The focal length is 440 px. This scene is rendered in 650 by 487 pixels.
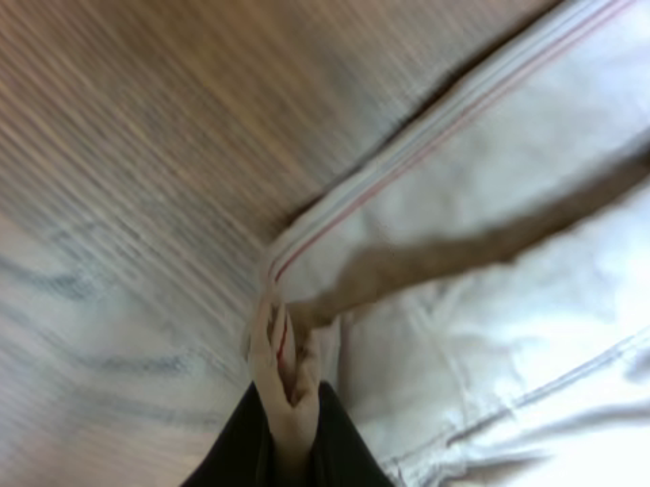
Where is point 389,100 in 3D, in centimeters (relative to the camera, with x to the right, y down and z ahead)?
(1.6, -3.6, 11.1)

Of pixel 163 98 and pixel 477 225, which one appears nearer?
pixel 163 98

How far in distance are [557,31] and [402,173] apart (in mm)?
49

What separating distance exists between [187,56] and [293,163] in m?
0.036

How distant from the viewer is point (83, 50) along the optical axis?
0.322 ft

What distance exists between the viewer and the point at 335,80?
108 millimetres

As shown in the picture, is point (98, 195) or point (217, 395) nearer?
point (98, 195)

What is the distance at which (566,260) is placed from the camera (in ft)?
0.419

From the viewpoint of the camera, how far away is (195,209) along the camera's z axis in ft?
0.372

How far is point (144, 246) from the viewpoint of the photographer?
114mm

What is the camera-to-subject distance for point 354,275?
0.125 meters

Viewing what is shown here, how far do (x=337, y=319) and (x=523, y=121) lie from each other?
7.2 centimetres

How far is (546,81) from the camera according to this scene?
115mm

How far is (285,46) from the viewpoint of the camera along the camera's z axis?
0.342 feet

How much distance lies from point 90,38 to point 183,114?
0.027 m

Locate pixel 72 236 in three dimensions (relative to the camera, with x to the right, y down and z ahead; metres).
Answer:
(-0.067, -0.002, 0.111)
